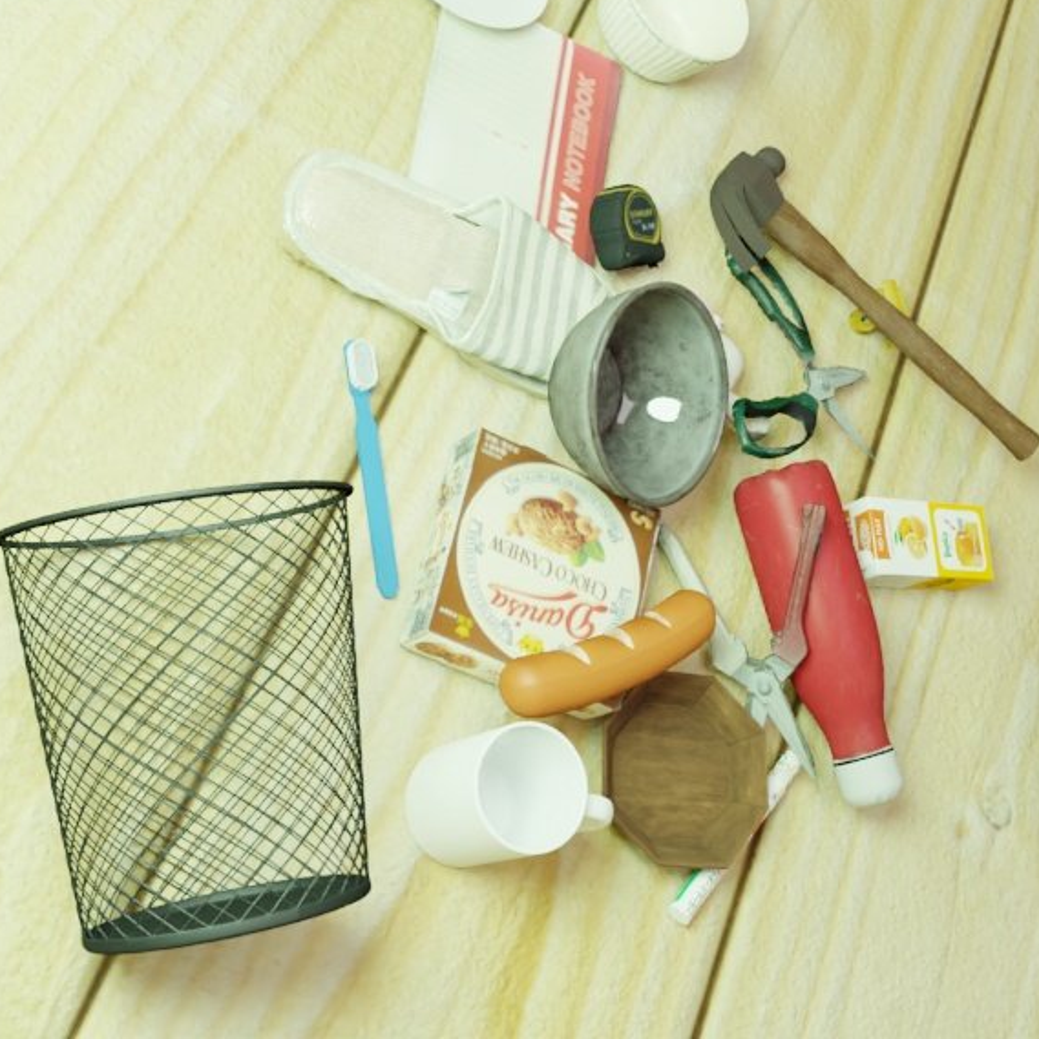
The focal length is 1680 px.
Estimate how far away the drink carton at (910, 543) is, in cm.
125.6
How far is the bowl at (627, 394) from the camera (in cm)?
109.3
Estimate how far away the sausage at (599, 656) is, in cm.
103.5
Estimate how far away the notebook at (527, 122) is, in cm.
119.0
